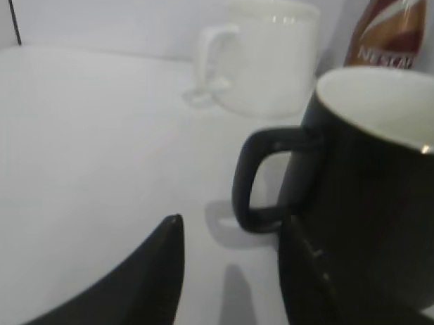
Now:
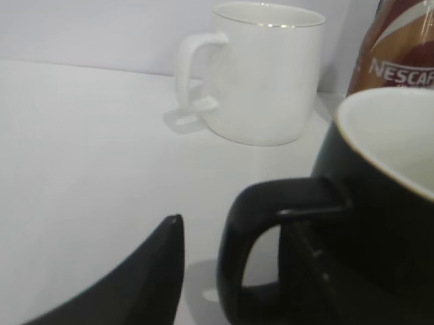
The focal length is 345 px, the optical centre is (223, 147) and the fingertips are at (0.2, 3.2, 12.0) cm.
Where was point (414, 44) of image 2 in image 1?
[395, 33]
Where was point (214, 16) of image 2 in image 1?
[227, 11]
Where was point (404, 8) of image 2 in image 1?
[386, 4]
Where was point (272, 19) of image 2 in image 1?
[275, 13]
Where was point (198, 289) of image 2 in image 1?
[216, 218]
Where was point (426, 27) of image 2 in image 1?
[405, 20]
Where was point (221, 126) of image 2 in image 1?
[231, 102]
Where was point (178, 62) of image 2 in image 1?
[197, 49]
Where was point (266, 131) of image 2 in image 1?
[269, 106]
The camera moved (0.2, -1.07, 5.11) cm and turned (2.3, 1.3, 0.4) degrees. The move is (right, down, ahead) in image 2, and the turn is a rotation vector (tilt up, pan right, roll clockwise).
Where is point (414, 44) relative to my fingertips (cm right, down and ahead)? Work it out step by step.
Same point in image 1: (395, 33)
Lens distortion: small
Corrected for the turn = (395, 33) rotated by (-2.3, -1.3, -0.4) degrees = (383, 48)
Disparity in x = 383 − 414 = -31 px
Pixels from centre = 383 − 223 = 160 px
Depth = (focal length × move right − pixels from centre × move ahead) ÷ disparity = (345 × 0.2 − 160 × 5.11) ÷ (-31) = (69 − 817.6) ÷ (-31) = -748.6 ÷ (-31) = 24.1 cm
Right of the camera ≈ 13.1 cm
Down from the camera ≈ -7.1 cm
Offset = (right, down, depth) − fingertips = (13.1, -7.1, 24.1) − (0.2, 3.2, 12.0) = (12.9, -10.3, 12.1) cm
Between the fingers? no
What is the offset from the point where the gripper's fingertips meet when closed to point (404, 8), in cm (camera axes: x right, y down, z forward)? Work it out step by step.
Same point in image 1: (386, 4)
Lens distortion: small
Corrected for the turn = (386, 4) rotated by (-2.3, -1.3, -0.4) degrees = (373, 20)
Disparity in x = 373 − 404 = -31 px
Pixels from centre = 373 − 223 = 150 px
Depth = (focal length × move right − pixels from centre × move ahead) ÷ disparity = (345 × 0.2 − 150 × 5.11) ÷ (-31) = (69 − 766.5) ÷ (-31) = -697.5 ÷ (-31) = 22.5 cm
Right of the camera = (x − centre x) × depth ÷ focal length = (404 − 223) × 22.5 ÷ 345 = 11.8 cm
Down from the camera = (y − centre y) × depth ÷ focal length = (8 − 147) × 22.5 ÷ 345 = -9.1 cm
Offset = (right, down, depth) − fingertips = (11.8, -9.1, 22.5) − (0.2, 3.2, 12.0) = (11.6, -12.3, 10.5) cm
Between the fingers? no
